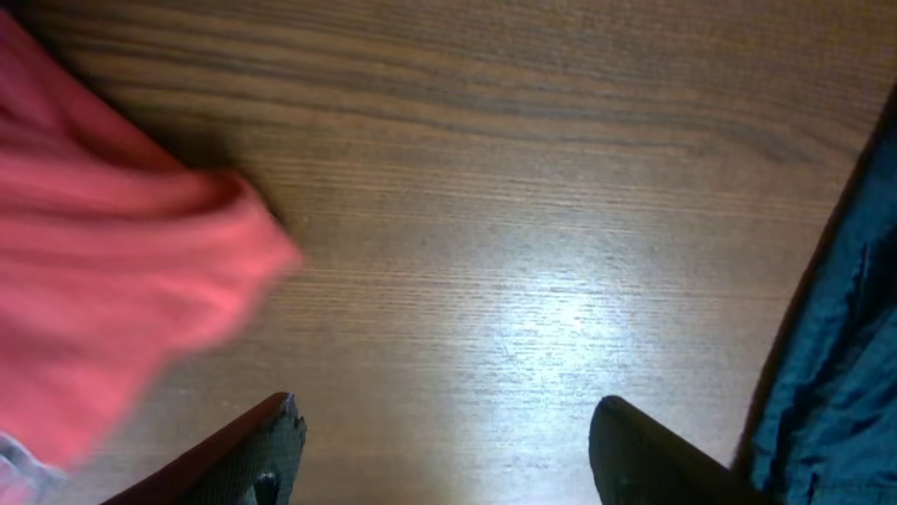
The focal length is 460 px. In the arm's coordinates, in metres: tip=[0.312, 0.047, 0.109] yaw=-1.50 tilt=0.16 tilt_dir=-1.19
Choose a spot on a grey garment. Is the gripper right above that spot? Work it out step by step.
Grey garment: at (30, 477)
Going straight down, the gripper lands at: (404, 231)
Offset right in the image ≈ -0.185 m
Offset up in the image ≈ -0.116 m
Image right, in the arm's axes = (cos(yaw), sin(yaw)) = (cos(-1.50), sin(-1.50)) = (0.071, -0.997)
Image up, in the arm's axes = (-sin(yaw), cos(yaw)) = (0.997, 0.071)
Move = offset right × image right + offset up × image up = -0.185 × (0.071, -0.997) + (-0.116) × (0.997, 0.071) = (-0.129, 0.176) m
Goal = tip + move = (0.312, 0.047) + (-0.129, 0.176) = (0.183, 0.223) m
Distance to move = √((-0.129)² + 0.176²) = 0.218 m
Lined up (within 0.02 m)? 0.218 ≥ 0.02, so no
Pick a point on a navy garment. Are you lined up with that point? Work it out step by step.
Navy garment: at (823, 441)
Going straight down, the gripper lands at: (404, 231)
Offset right in the image ≈ 0.250 m
Offset up in the image ≈ -0.140 m
Image right, in the arm's axes = (cos(yaw), sin(yaw)) = (cos(-1.50), sin(-1.50)) = (0.071, -0.997)
Image up, in the arm's axes = (-sin(yaw), cos(yaw)) = (0.997, 0.071)
Move = offset right × image right + offset up × image up = 0.250 × (0.071, -0.997) + (-0.140) × (0.997, 0.071) = (-0.122, -0.259) m
Goal = tip + move = (0.312, 0.047) + (-0.122, -0.259) = (0.190, -0.212) m
Distance to move = √((-0.122)² + (-0.259)²) = 0.286 m
Lined up (within 0.02 m)? 0.286 ≥ 0.02, so no
